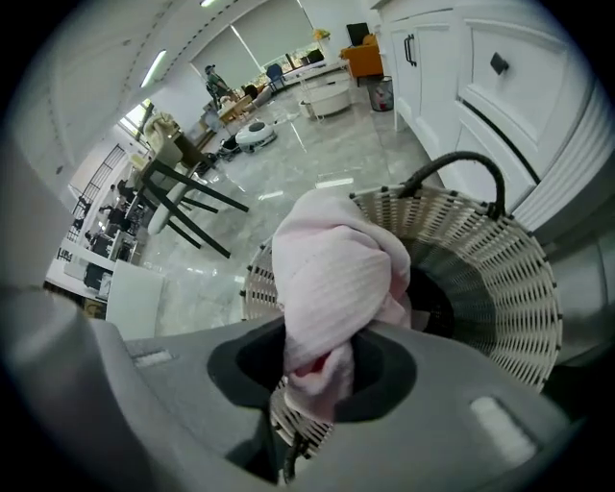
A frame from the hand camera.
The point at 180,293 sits 1002mm from the camera.
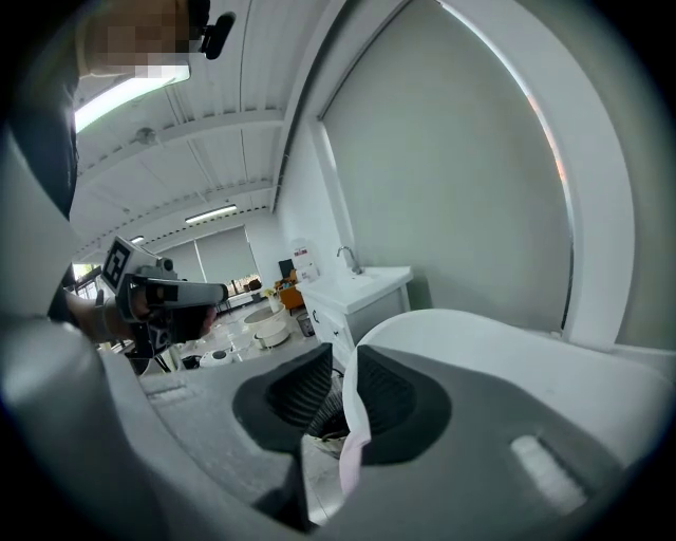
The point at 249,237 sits 5055mm from the camera.
